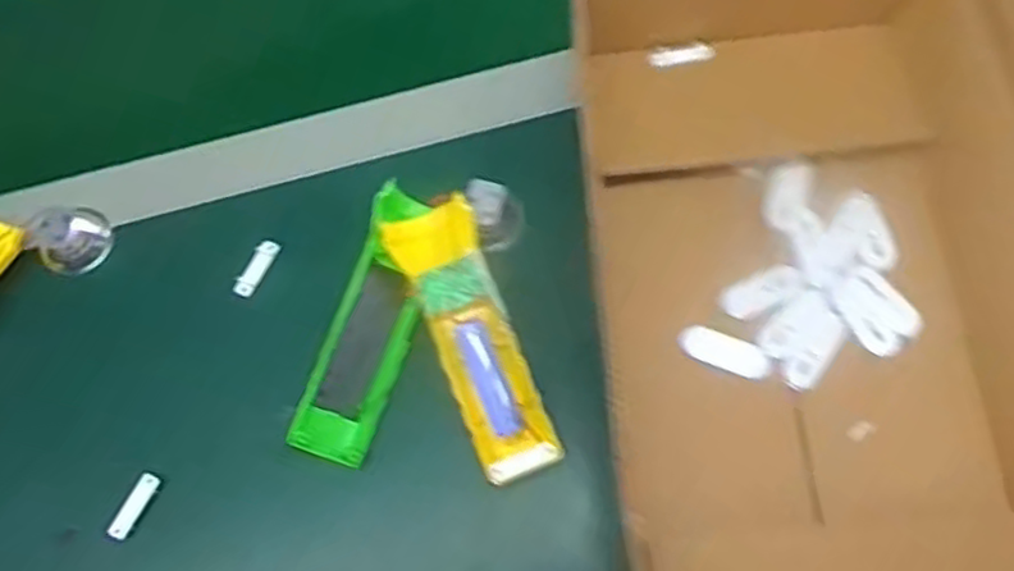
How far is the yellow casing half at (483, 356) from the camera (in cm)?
47.8
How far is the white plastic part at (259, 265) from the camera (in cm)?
51.7
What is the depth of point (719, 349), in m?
0.479
